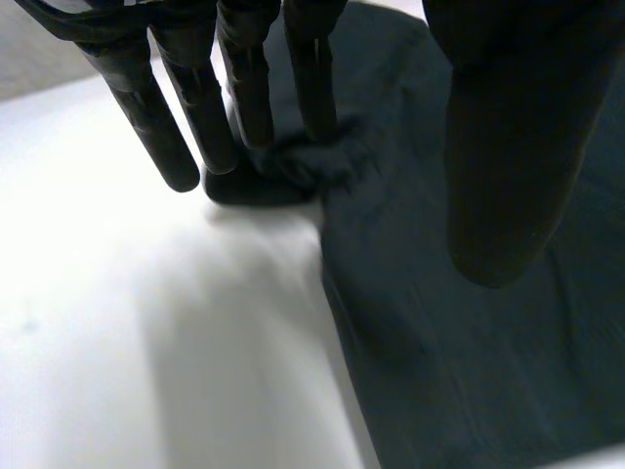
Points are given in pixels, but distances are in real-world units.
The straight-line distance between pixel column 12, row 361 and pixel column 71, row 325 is 0.030 m.
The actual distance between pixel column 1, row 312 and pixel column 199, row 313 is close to 0.125 m.
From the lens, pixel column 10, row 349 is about 0.204 m away.
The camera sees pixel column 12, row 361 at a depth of 0.198 m.
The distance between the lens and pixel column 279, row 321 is 0.207 m.
